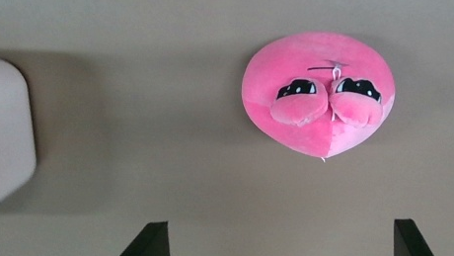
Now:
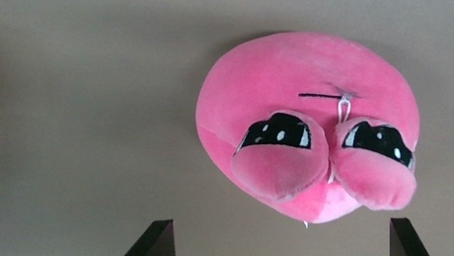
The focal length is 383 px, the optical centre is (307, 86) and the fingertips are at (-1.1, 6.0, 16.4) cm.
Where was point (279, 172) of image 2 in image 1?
[299, 107]
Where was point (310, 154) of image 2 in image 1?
[316, 96]
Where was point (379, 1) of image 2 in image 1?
[358, 5]
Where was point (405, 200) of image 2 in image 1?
[376, 118]
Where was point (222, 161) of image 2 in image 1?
[263, 120]
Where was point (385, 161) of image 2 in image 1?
[361, 97]
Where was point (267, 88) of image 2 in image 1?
[287, 67]
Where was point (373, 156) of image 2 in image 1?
[354, 95]
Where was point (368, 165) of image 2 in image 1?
[351, 100]
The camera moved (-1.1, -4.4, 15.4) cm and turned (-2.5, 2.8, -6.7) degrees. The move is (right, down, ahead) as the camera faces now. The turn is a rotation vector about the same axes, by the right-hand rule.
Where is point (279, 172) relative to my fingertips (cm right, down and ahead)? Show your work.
Match in image 1: (299, 107)
Lens distortion: small
With the camera's turn undone = (299, 107) rotated by (2.5, -2.8, 6.7) degrees = (279, 88)
Disparity in y = 88 - 172 = -84 px
Pixels from centre = 88 - 86 = 2 px
Depth = (focal length × move down - pixels from centre × move ahead) / disparity = (383 × (-4.4) - 2 × 15.4) / (-84) = (-1685.2 - 30.8) / (-84) = -1716 / (-84) = 20.4 cm
Right of the camera = (x - centre x) × depth / focal length = (279 - 307) × 20.4 / 383 = -1.5 cm
Down from the camera = (y - centre y) × depth / focal length = (172 - 86) × 20.4 / 383 = 4.6 cm
From the fingertips = (right, down, depth) - fingertips = (-1.5, 4.6, 20.4) - (-1.1, 6.0, 16.4) = (-0.4, -1.4, 4.0) cm
Is that point where the fingertips would close? no
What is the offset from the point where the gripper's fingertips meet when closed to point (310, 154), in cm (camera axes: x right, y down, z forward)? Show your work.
Match in image 1: (316, 96)
Lens distortion: small
With the camera's turn undone = (316, 96) rotated by (2.5, -2.8, 6.7) degrees = (297, 79)
Disparity in y = 79 - 154 = -75 px
Pixels from centre = 79 - 86 = -7 px
Depth = (focal length × move down - pixels from centre × move ahead) / disparity = (383 × (-4.4) - (-7) × 15.4) / (-75) = (-1685.2 - (-107.8)) / (-75) = -1577.4 / (-75) = 21.0 cm
Right of the camera = (x - centre x) × depth / focal length = (310 - 307) × 21.0 / 383 = 0.2 cm
Down from the camera = (y - centre y) × depth / focal length = (154 - 86) × 21.0 / 383 = 3.7 cm
From the fingertips = (right, down, depth) - fingertips = (0.2, 3.7, 21.0) - (-1.1, 6.0, 16.4) = (1.3, -2.3, 4.6) cm
Is that point where the fingertips would close? no
